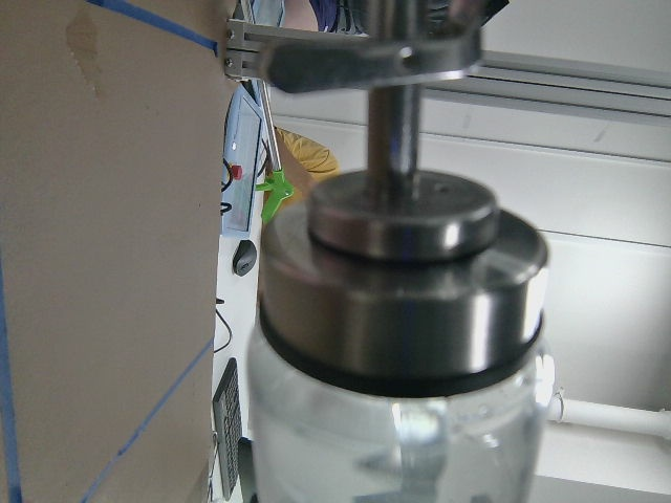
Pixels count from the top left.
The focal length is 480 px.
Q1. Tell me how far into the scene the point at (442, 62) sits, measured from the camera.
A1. 19.2 cm.

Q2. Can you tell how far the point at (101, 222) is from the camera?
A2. 38.0 cm.

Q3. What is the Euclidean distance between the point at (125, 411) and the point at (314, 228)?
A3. 34.3 cm.

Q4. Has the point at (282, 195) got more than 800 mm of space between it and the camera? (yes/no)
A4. Yes.

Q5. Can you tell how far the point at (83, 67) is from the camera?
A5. 33.1 cm.

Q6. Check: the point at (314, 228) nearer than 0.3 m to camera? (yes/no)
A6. Yes.

